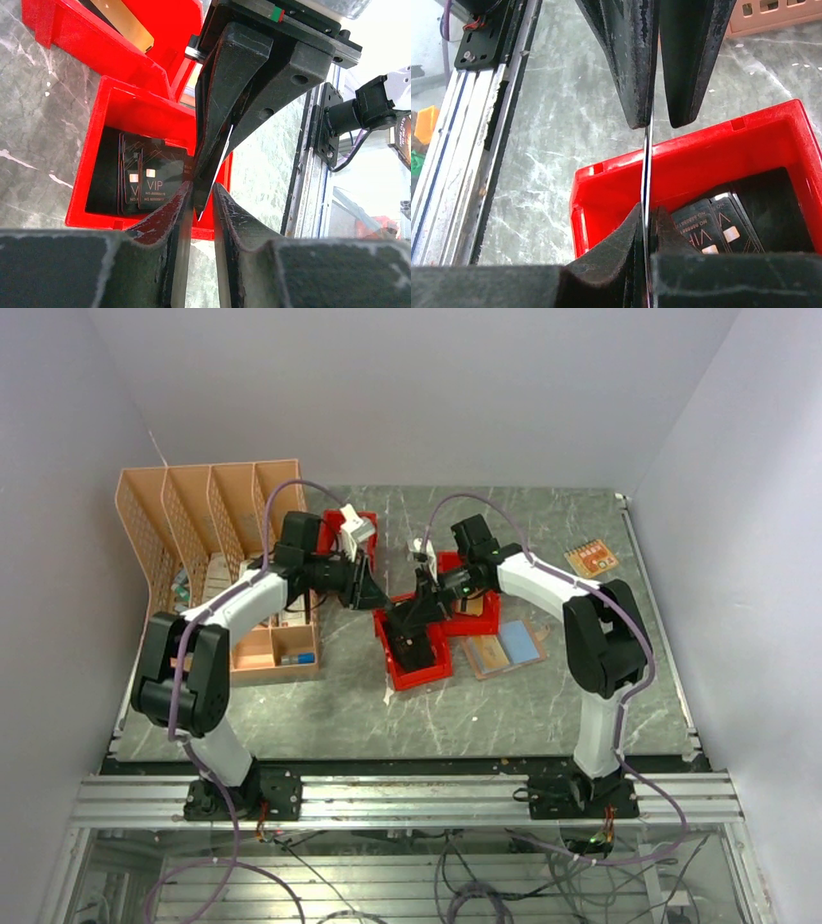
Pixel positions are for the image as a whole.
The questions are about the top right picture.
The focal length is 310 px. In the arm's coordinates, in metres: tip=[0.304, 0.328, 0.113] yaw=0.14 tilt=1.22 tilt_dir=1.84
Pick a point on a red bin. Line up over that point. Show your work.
Red bin: pixel (721, 147)
Where the gripper would land: (699, 231)
Offset right in the picture ≈ 0.027 m
Offset up in the picture ≈ 0.042 m
Picture right, in the arm's axes = (cos(yaw), sin(yaw)) = (cos(0.14), sin(0.14)) = (0.990, 0.140)
Picture up, in the arm's axes = (-sin(yaw), cos(yaw)) = (-0.140, 0.990)
Move = offset right × picture right + offset up × picture up = 0.027 × (0.990, 0.140) + 0.042 × (-0.140, 0.990) = (0.021, 0.045) m
Target = tip + move = (0.304, 0.328) + (0.021, 0.045) = (0.325, 0.373) m
Distance to move = √(0.021² + 0.045²) = 0.050 m
Lined up before the move (within 0.02 m)? 0.050 ≥ 0.02, so no
